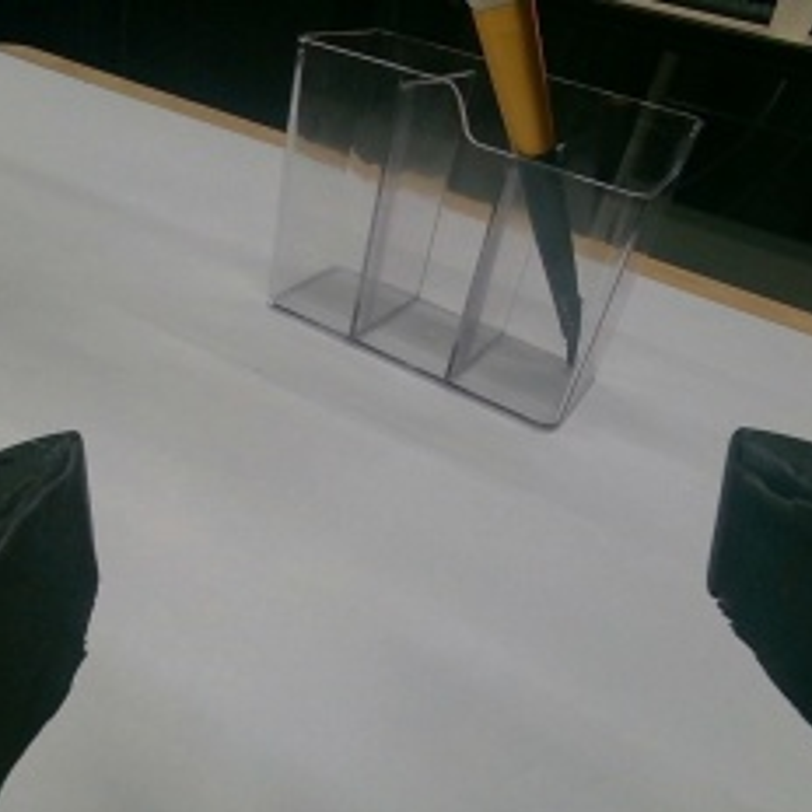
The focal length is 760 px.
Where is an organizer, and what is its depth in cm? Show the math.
Pixel: (411, 271)
Edge pixels: (286, 179), (623, 272)
Size in the image = √((623 - 286)² + (272 - 179)²) = 350 px
Physical size ≈ 12.4 cm
Depth = focal length × physical size / size in the image = 760 × 12.4 / 350 = 26.9 cm
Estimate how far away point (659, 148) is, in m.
0.26
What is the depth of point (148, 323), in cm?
28.7
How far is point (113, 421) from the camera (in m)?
0.24
